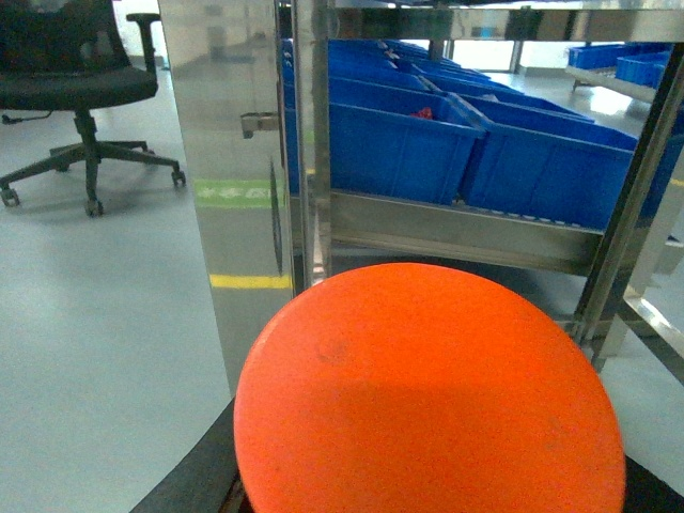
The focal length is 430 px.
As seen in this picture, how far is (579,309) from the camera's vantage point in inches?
36.57

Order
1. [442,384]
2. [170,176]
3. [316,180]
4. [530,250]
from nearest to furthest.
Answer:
[442,384] → [316,180] → [530,250] → [170,176]

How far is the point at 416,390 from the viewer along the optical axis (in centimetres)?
7.0

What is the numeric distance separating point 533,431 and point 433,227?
801 mm

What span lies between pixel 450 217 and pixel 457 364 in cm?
79.3

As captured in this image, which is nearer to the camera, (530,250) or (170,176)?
(530,250)

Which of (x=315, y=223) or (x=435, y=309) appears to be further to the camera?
(x=315, y=223)

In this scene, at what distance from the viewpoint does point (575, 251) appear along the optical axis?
885 mm

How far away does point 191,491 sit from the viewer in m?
0.066

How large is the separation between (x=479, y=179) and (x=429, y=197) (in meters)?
0.105

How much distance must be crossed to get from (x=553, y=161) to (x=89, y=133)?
1.578 m

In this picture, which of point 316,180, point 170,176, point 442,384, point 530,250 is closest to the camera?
point 442,384

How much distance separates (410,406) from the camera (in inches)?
2.69

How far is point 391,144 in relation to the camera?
806mm

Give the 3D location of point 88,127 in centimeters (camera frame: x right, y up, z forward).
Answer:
(-96.0, 51.1, 157.0)

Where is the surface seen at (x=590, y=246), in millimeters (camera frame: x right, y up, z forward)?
(495, 41, 877)

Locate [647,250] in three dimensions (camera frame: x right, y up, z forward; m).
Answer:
(0.519, 0.028, 0.742)

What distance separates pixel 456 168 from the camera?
83.7 centimetres

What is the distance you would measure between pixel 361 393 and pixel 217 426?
2.9 centimetres

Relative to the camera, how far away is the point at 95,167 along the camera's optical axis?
5.227ft

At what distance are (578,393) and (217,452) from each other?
6.2 centimetres

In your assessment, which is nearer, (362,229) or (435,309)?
(435,309)

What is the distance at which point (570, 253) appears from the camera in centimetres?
88.7
